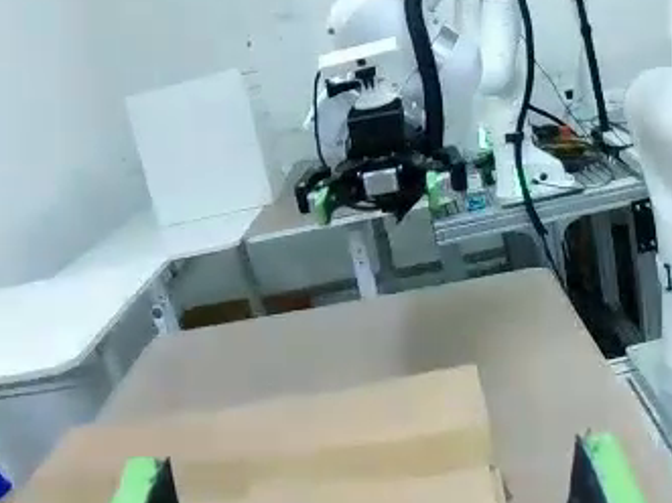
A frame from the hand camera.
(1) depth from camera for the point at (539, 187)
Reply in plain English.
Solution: The distance between the lens and the point at (539, 187) is 1.85 m.
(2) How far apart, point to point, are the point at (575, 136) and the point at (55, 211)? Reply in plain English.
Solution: A string stretched from the point at (575, 136) to the point at (55, 211) would measure 1.80 m.
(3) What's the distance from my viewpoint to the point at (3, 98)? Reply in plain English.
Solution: The z-distance from the camera to the point at (3, 98) is 2.27 m.
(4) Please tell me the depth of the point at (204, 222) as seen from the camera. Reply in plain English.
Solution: The camera depth at the point at (204, 222) is 2.07 m.
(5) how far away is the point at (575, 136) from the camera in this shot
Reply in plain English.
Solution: From the viewpoint of this photo, the point at (575, 136) is 2.25 m away.
